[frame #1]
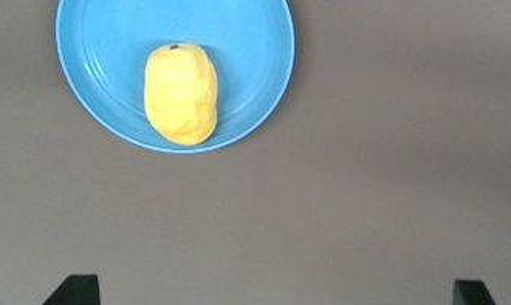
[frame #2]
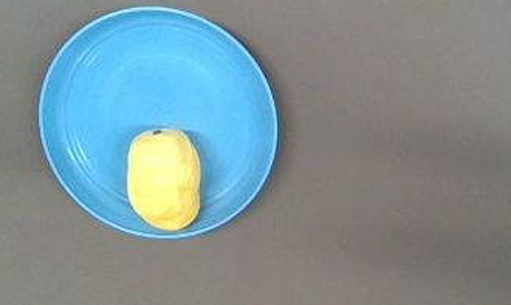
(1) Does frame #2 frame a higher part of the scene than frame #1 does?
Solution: Yes
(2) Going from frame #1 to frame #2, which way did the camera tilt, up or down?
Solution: Up
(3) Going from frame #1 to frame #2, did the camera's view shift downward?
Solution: No
